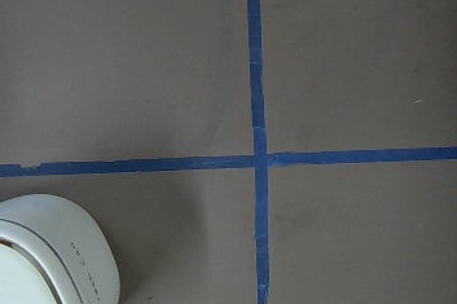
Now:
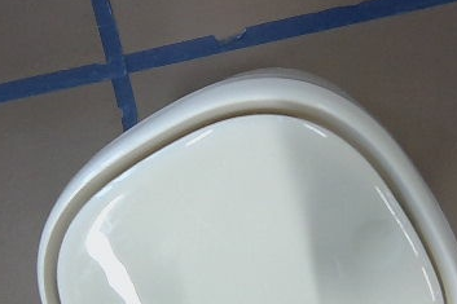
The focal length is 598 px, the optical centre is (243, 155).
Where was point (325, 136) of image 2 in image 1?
[18, 258]
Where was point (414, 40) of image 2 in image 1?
[145, 189]
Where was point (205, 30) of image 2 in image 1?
[14, 160]
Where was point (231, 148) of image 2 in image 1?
out of view
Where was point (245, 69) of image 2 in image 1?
[36, 188]
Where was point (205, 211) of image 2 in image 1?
out of view
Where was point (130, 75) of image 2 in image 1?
out of view
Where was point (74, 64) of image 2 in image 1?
out of view
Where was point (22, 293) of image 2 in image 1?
out of view
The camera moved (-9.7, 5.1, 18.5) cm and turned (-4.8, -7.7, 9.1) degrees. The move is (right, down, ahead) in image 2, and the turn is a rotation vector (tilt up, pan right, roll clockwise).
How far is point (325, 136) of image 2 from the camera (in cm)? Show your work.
Same point in image 1: (18, 258)
Lens distortion: small
Corrected for the turn = (18, 258) rotated by (4.8, 7.7, -9.1) degrees = (122, 231)
Shift in x = 122 - 325 = -203 px
Pixels from centre = 122 - 243 = -121 px
Depth = (focal length * move right - pixels from centre * move ahead) / shift = (598 * (-9.7) - (-121) * 18.5) / (-203) = (-5800.6 - (-2238.5)) / (-203) = -3562.1 / (-203) = 17.5 cm
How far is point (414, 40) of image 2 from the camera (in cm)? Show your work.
Same point in image 1: (145, 189)
Lens distortion: small
Corrected for the turn = (145, 189) rotated by (4.8, 7.7, -9.1) degrees = (229, 147)
Shift in x = 229 - 414 = -185 px
Pixels from centre = 229 - 243 = -14 px
Depth = (focal length * move right - pixels from centre * move ahead) / shift = (598 * (-9.7) - (-14) * 18.5) / (-185) = (-5800.6 - (-259)) / (-185) = -5541.6 / (-185) = 30.0 cm
